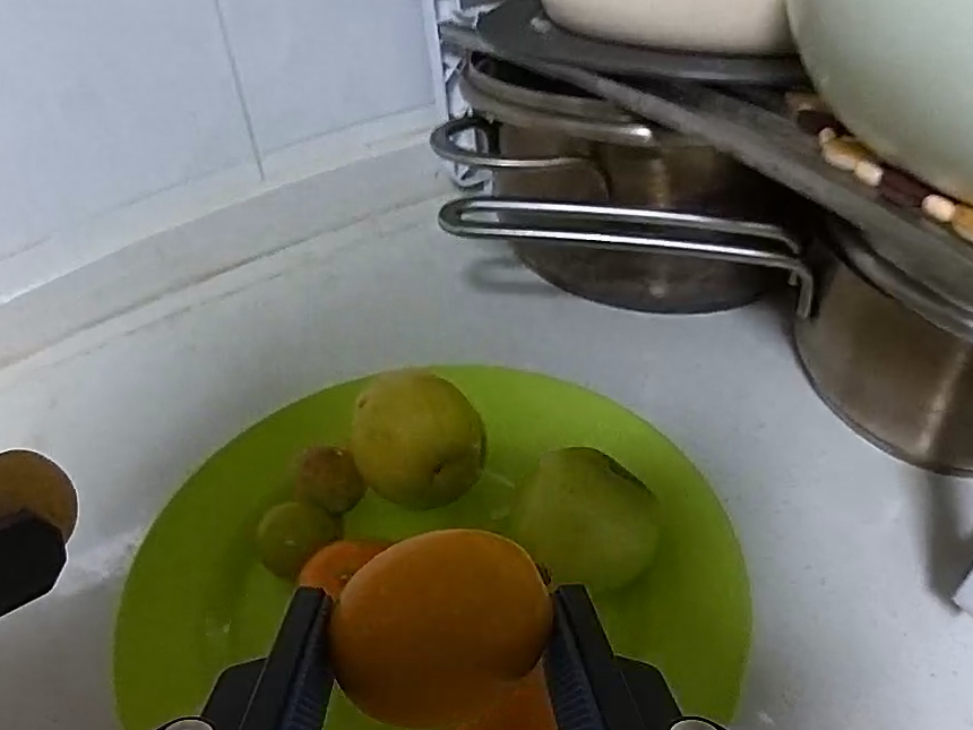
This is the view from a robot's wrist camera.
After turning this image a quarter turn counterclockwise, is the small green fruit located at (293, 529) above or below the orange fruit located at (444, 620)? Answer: below
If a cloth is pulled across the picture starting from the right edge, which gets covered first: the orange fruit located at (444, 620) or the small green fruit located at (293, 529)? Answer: the orange fruit
